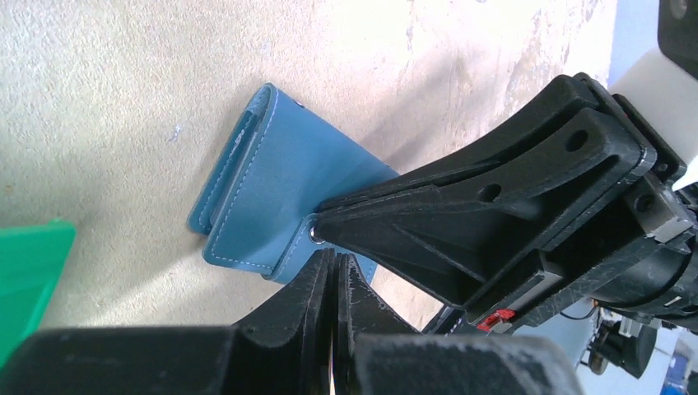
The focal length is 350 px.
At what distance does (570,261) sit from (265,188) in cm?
13.0

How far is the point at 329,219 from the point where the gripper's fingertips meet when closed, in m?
0.026

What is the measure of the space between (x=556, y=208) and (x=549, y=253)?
0.071 feet

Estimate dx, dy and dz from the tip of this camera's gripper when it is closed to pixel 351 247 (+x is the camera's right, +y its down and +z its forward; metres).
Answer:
(0.006, -0.001, 0.026)

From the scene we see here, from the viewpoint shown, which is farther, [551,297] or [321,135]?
[321,135]

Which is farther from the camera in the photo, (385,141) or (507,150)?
(385,141)

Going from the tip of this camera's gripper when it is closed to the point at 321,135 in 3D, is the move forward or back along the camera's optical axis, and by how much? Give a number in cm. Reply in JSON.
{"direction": "forward", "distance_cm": 2.2}

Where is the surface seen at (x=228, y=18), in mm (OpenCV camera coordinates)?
(-52, -75, 145)

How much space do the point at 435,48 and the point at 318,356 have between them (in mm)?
218

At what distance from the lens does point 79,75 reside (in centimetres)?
11.7

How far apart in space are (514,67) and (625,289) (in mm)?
240

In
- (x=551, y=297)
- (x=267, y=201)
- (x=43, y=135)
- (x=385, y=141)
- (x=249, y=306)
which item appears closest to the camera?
(x=43, y=135)

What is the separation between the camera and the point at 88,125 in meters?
0.122

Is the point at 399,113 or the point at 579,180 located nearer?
the point at 579,180

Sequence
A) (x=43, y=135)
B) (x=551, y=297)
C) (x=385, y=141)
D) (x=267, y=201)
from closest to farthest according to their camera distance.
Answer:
1. (x=43, y=135)
2. (x=551, y=297)
3. (x=267, y=201)
4. (x=385, y=141)

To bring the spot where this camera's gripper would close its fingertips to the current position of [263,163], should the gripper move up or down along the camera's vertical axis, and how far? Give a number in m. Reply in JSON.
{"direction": "up", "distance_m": 0.041}

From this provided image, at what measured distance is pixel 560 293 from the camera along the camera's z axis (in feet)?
0.443

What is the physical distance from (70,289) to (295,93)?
0.123 metres

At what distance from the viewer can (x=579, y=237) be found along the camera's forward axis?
136 mm

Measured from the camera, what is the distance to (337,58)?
0.187 metres

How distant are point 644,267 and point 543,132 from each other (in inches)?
2.58

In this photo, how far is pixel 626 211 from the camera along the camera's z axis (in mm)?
120

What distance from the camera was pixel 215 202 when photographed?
157 millimetres

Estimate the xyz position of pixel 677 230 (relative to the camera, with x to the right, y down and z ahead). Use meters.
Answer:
(0.095, 0.009, 0.103)

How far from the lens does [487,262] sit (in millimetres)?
155

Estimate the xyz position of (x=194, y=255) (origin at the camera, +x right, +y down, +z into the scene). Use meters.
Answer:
(-0.072, 0.025, 0.158)

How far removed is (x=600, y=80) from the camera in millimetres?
500
